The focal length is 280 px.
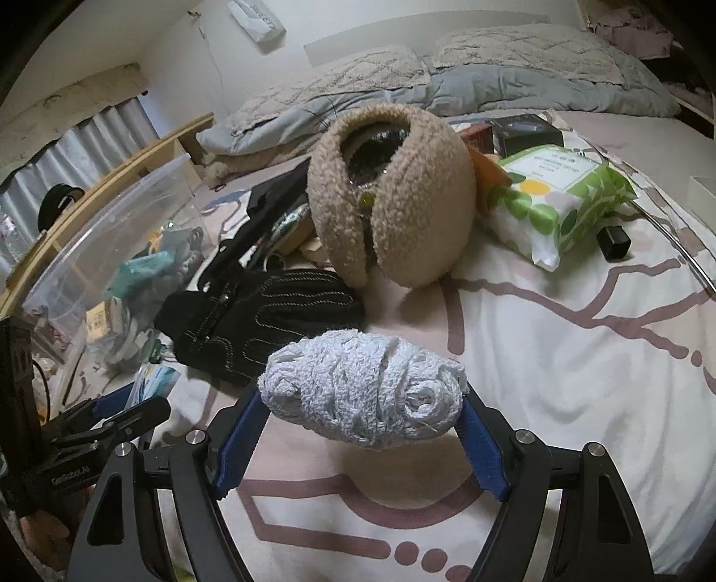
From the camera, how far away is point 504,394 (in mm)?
137

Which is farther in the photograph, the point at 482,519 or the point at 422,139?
the point at 422,139

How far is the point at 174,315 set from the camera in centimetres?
27.0

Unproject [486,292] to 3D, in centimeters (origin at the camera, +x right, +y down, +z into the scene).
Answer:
(9.2, -1.1, 18.8)

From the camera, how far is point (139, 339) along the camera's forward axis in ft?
1.04

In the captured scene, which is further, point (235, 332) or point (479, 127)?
point (479, 127)

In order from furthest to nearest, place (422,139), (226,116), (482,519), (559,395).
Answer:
1. (226,116)
2. (422,139)
3. (559,395)
4. (482,519)

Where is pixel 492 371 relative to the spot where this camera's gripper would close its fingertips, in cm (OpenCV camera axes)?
(7.8, 0.2, 2.0)

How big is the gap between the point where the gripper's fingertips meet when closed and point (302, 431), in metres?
0.07

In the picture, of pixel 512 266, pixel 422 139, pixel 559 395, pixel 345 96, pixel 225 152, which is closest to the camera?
pixel 559 395

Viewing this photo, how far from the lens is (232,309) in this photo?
24.5cm

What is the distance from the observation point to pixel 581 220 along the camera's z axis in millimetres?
163

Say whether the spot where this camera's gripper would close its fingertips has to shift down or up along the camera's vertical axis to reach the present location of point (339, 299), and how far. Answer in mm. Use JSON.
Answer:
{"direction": "up", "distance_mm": 43}

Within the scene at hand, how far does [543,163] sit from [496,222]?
0.276 ft

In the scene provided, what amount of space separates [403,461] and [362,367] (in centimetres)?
7.9

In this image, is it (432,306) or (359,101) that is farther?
(359,101)

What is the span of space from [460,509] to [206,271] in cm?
34.6

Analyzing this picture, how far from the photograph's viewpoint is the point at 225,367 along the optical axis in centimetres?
19.7

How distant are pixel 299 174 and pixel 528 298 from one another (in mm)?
269

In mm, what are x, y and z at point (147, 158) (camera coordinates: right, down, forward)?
(-945, -663, 817)

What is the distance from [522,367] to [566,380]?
30 millimetres

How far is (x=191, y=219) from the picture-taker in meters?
0.43

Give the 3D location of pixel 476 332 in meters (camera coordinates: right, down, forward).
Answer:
(0.077, 0.016, 0.171)

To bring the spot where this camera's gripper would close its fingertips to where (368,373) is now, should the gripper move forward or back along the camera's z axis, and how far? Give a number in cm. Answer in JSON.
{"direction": "back", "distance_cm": 4.0}

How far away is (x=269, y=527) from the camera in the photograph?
0.12 m

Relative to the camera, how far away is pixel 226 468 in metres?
0.06

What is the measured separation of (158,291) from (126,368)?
138mm
